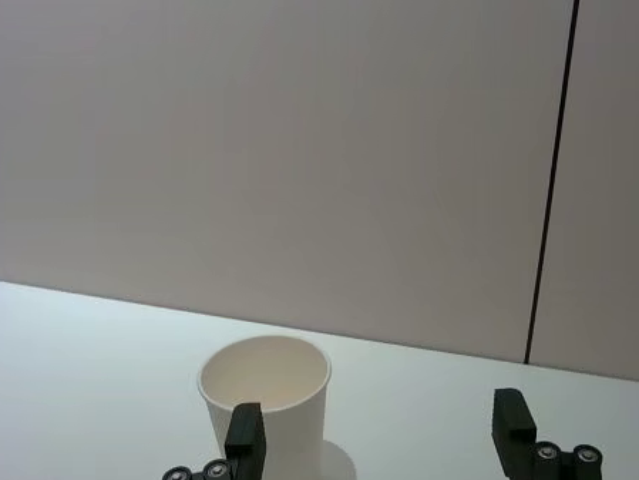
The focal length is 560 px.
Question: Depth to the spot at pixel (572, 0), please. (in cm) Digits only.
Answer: 41.8

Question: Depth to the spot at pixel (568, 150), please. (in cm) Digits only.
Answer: 46.2

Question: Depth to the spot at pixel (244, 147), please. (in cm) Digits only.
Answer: 57.0

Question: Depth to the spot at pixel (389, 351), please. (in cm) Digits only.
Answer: 59.4

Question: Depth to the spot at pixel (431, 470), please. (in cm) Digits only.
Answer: 43.8

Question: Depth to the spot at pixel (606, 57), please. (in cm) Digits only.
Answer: 42.4

